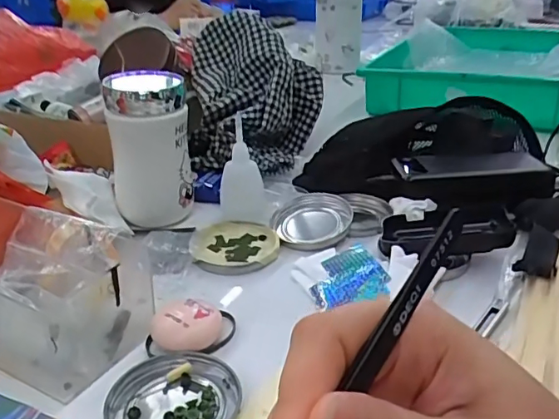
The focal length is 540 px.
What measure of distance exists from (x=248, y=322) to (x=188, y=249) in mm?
106

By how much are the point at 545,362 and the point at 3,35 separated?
0.771m

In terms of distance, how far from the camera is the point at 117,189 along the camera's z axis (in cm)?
53.6

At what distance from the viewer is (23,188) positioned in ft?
1.594

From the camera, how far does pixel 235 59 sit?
0.694m

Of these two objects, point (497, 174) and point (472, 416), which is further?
point (497, 174)

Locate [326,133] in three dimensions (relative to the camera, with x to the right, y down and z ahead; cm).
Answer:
(9.0, -14.6, 103.3)

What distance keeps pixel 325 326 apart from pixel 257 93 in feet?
1.710

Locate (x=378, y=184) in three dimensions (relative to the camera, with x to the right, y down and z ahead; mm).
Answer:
(103, -27, 566)

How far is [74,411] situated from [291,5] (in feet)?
6.566

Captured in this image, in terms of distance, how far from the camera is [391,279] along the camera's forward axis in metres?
0.410

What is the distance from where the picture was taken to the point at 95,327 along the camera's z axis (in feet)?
1.156

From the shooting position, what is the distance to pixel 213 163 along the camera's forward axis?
0.624 meters

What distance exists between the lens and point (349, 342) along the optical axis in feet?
0.503

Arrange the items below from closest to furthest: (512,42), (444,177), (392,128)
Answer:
(444,177), (392,128), (512,42)

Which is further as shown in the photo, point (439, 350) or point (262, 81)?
point (262, 81)

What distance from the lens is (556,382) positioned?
0.339 meters

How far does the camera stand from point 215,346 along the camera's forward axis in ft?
1.234

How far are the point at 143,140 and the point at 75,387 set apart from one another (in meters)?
0.234

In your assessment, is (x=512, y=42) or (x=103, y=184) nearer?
(x=103, y=184)

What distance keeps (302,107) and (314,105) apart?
15mm

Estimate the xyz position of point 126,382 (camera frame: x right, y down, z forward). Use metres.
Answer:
(-0.096, 0.109, 0.342)

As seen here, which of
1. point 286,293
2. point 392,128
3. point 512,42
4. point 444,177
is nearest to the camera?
point 286,293
